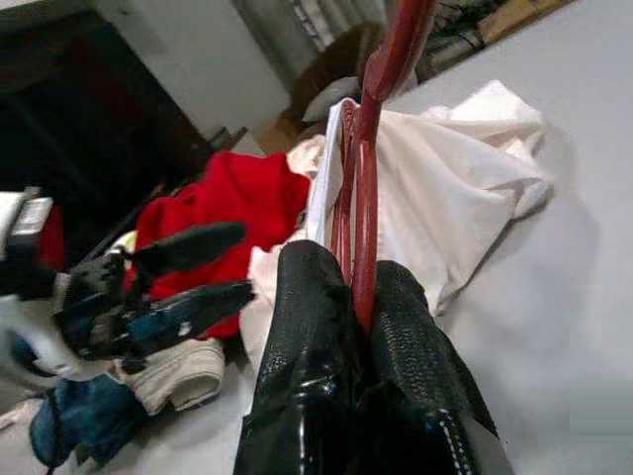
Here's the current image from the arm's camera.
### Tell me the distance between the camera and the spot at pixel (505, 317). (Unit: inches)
9.0 in

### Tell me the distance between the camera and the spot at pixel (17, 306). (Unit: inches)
8.1 in

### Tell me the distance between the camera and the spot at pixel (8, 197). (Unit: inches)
8.2 in

